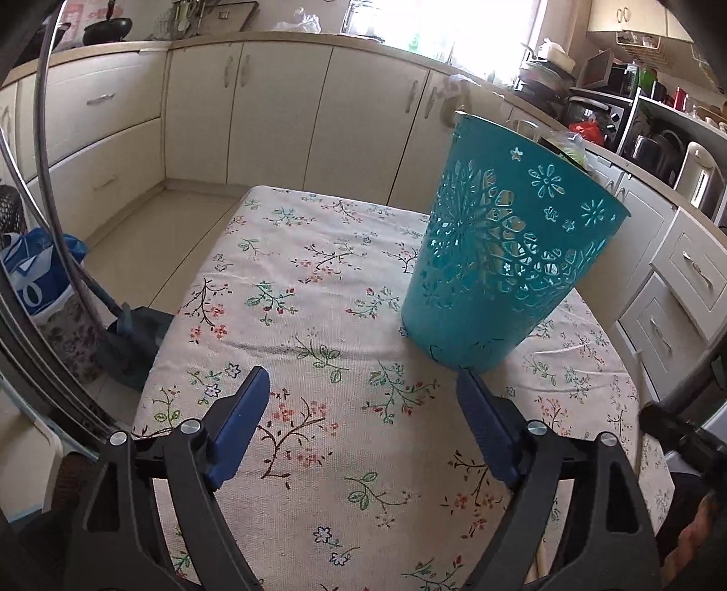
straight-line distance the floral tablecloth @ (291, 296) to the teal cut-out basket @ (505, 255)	5.9 inches.
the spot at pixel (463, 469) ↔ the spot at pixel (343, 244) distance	8.9 inches.
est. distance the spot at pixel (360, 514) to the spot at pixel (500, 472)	3.3 inches.
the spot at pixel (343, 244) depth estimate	11.0 inches.
